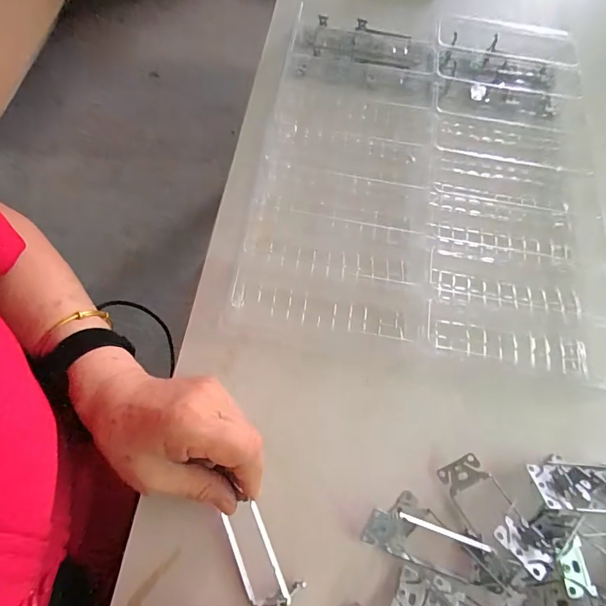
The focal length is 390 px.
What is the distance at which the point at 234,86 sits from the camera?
1310 millimetres

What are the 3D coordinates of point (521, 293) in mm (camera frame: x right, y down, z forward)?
(204, -10, 379)

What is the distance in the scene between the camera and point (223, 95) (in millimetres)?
1338

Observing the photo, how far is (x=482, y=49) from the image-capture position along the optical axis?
45.9 centimetres

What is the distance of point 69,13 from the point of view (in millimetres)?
1153

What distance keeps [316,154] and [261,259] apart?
13.8 cm

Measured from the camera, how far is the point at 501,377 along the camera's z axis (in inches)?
13.52

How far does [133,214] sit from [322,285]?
107.4cm

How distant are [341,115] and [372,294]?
0.221m

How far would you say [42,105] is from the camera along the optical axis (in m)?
1.197

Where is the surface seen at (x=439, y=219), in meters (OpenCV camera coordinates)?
(0.137, -0.085, 0.400)

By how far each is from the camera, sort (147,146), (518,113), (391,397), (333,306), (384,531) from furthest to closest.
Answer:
(147,146), (518,113), (333,306), (391,397), (384,531)

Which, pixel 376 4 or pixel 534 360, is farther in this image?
pixel 376 4

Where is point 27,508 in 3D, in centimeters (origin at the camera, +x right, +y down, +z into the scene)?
(-14.0, 10.4, 19.2)

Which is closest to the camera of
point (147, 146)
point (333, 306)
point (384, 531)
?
point (384, 531)

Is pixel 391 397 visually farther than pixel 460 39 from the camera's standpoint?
No

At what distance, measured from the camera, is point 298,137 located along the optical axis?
0.419 m

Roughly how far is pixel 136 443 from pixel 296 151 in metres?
0.321

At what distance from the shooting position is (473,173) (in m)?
0.422

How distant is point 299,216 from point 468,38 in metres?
0.302

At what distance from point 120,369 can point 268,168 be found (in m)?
0.247

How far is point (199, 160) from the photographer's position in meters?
1.305

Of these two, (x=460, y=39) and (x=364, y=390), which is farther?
(x=460, y=39)
